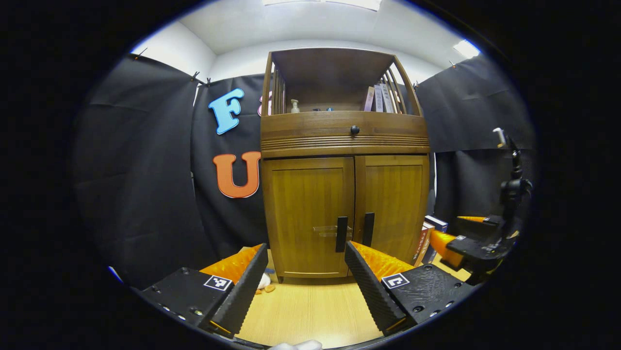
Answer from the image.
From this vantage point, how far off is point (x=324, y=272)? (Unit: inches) About 18.7in
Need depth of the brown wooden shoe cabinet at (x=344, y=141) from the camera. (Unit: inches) About 16.5in
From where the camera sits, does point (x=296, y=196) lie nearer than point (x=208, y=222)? Yes
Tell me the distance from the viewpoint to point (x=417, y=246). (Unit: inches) About 16.5in
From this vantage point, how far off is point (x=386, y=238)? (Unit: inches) About 17.1in
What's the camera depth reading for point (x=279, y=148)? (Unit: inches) About 16.8in
